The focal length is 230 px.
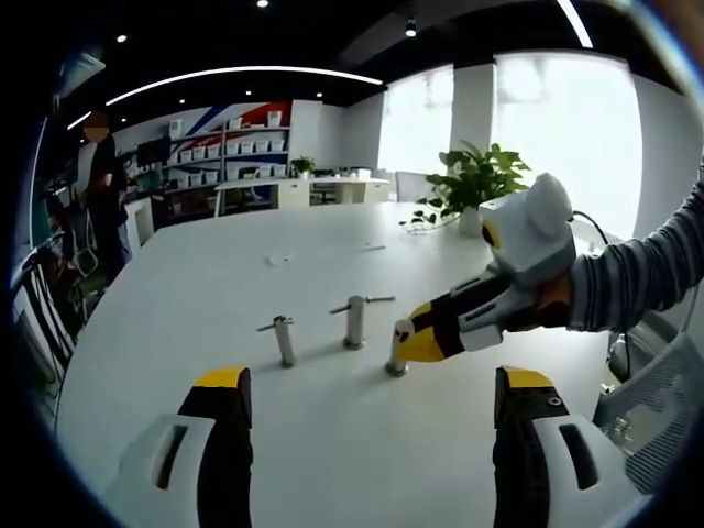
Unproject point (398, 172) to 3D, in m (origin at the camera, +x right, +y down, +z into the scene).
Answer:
(0.240, -0.743, 1.662)

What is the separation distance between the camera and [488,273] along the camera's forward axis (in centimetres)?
20.7

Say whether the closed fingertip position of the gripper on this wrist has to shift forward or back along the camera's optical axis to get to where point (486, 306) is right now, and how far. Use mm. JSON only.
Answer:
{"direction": "forward", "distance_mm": 57}

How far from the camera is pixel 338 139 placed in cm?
518.8

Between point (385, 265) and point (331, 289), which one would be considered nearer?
point (331, 289)

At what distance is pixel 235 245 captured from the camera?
21.82 inches

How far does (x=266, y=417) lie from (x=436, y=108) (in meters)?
3.927

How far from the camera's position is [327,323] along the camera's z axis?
1.024 ft

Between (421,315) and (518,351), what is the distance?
0.184m

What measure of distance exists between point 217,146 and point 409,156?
4.067m

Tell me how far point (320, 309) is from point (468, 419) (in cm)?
25.0

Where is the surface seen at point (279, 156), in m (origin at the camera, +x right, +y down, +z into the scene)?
(-1.999, -2.581, 4.629)

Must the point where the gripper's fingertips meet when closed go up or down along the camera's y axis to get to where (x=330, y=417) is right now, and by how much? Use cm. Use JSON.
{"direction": "down", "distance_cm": 7.9}

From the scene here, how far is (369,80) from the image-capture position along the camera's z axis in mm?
3372

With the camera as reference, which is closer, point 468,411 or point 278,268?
point 468,411

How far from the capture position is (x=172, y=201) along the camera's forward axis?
367.4 cm

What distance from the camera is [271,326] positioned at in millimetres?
279

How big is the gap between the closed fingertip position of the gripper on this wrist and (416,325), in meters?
0.113

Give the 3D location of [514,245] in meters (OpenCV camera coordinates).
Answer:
(0.107, -0.017, 0.145)

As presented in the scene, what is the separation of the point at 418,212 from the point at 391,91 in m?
4.386

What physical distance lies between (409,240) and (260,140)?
5.259m

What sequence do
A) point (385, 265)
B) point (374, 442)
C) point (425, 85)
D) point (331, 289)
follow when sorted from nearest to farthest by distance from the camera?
1. point (374, 442)
2. point (331, 289)
3. point (385, 265)
4. point (425, 85)

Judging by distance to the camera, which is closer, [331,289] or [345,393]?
[345,393]

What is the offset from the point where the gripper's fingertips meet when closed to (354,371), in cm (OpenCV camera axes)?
(-1.7, 5.4, 12.5)

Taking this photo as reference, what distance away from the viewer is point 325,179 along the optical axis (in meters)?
3.168

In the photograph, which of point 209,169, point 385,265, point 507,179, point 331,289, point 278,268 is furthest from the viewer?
point 209,169

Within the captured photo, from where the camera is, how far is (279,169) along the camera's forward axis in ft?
15.479
